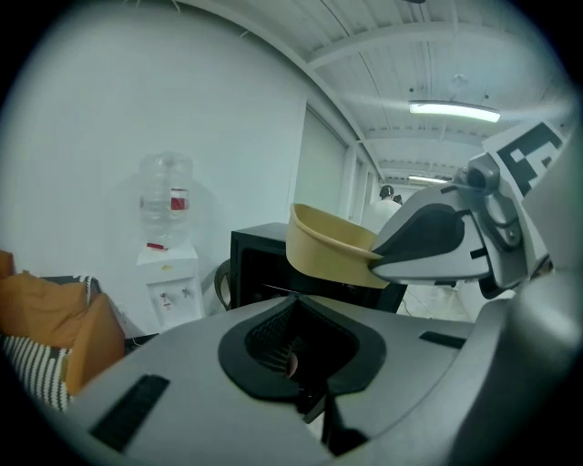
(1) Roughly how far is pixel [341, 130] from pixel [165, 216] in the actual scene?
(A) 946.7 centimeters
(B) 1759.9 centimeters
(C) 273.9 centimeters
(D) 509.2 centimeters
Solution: C
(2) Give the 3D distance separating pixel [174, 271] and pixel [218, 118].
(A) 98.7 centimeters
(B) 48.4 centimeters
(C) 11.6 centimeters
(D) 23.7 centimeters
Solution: A
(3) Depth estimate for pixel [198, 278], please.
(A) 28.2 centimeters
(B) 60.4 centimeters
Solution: B
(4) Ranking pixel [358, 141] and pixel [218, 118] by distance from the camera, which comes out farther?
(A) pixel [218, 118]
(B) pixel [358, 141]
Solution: B
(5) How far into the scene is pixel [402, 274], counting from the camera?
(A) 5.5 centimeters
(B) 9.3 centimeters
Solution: B
